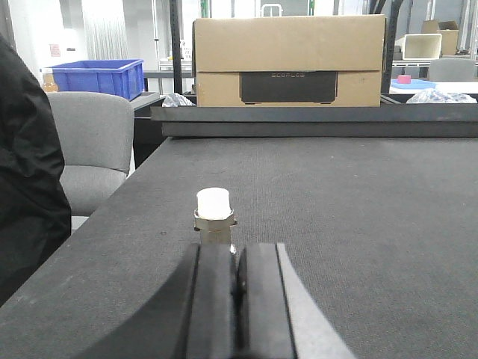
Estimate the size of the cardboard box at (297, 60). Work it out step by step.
True span ~ 46.4 cm
Edges: (195, 60), (382, 60)
Apparent span = 382 - 195 = 187 px
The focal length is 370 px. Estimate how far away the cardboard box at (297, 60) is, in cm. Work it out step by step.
Depth = focal length * true span / apparent span = 370 * 46.4 / 187 = 91.8 cm
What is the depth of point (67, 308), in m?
0.360
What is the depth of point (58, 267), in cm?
42.9
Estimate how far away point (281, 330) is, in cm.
7.4
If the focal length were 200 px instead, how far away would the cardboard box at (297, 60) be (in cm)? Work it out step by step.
Depth = focal length * true span / apparent span = 200 * 46.4 / 187 = 49.6 cm
